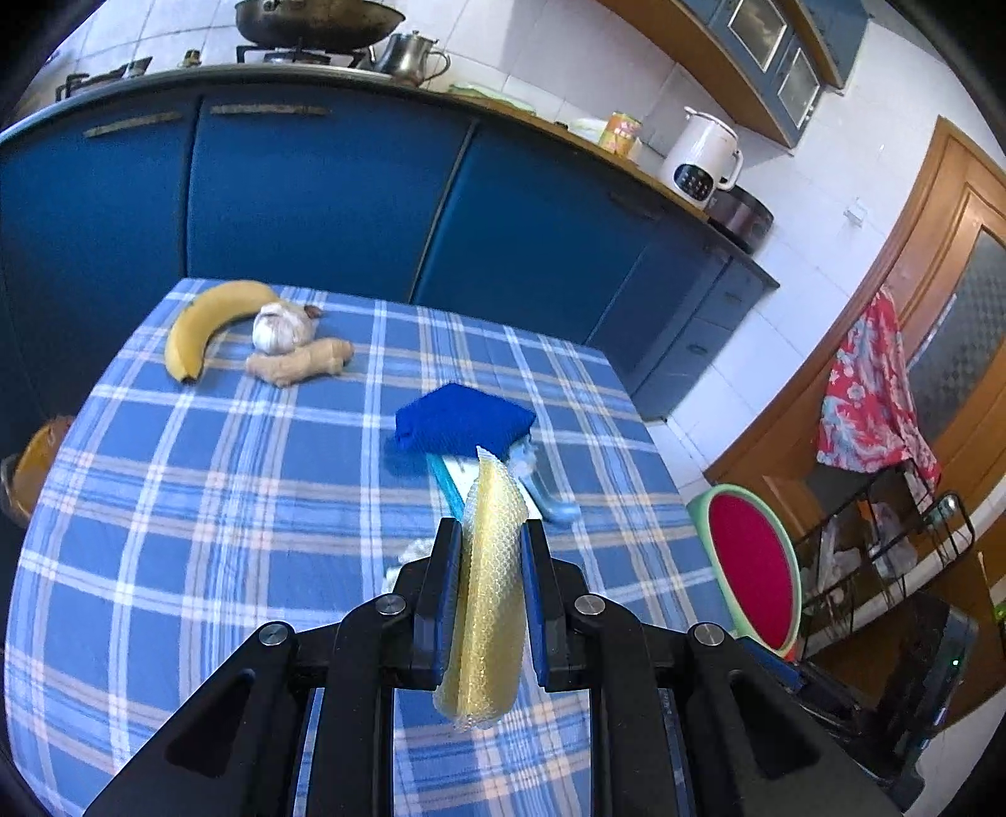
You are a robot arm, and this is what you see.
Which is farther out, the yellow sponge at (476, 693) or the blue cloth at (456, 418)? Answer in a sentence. It's the blue cloth.
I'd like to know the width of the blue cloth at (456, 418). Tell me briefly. Close to 4.9 cm.
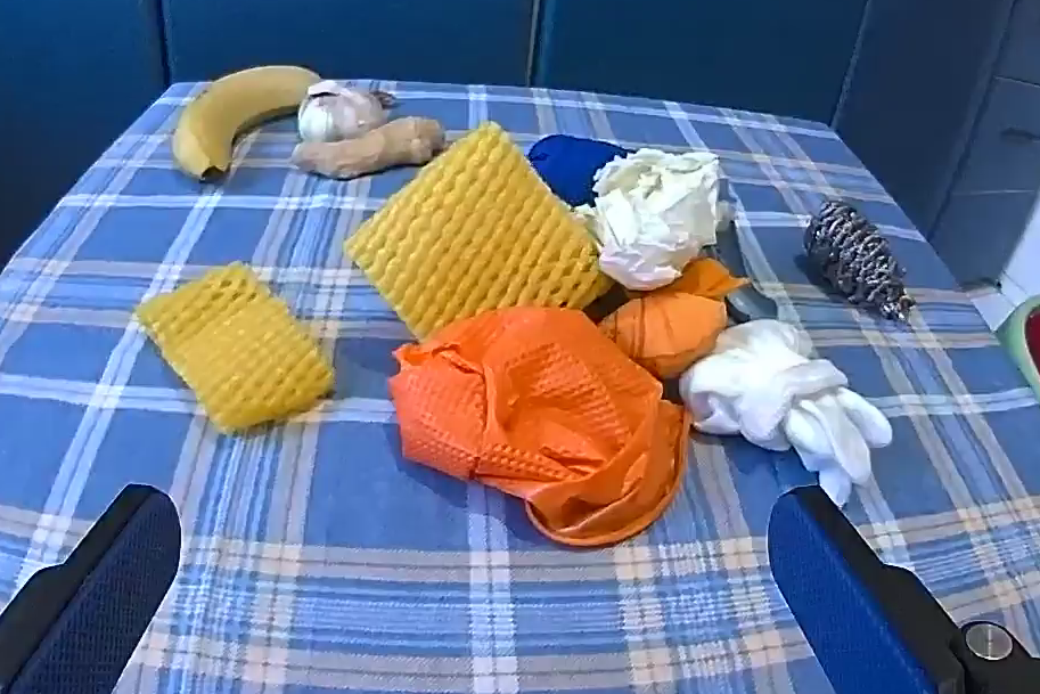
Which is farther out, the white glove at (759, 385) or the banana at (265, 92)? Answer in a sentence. It's the banana.
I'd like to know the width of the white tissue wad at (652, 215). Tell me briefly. Close to 5.5 cm.
